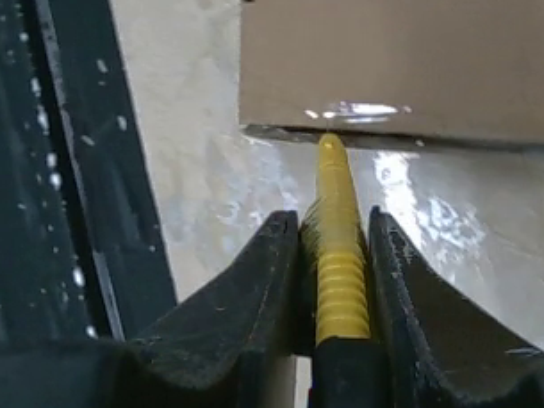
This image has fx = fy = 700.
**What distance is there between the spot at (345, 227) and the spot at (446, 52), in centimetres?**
The 3D distance between the spot at (345, 227) and the spot at (446, 52) comes to 8.9 centimetres.

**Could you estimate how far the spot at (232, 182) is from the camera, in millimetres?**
In camera coordinates, the spot at (232, 182) has a depth of 272 millimetres.

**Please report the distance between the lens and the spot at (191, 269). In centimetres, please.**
The distance between the lens and the spot at (191, 269) is 28.5 centimetres.

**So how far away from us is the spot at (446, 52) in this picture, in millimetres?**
From the lens, the spot at (446, 52) is about 200 millimetres away.

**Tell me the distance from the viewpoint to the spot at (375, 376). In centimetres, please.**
The spot at (375, 376) sits 9.4 centimetres from the camera.

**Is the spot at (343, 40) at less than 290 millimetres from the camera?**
yes

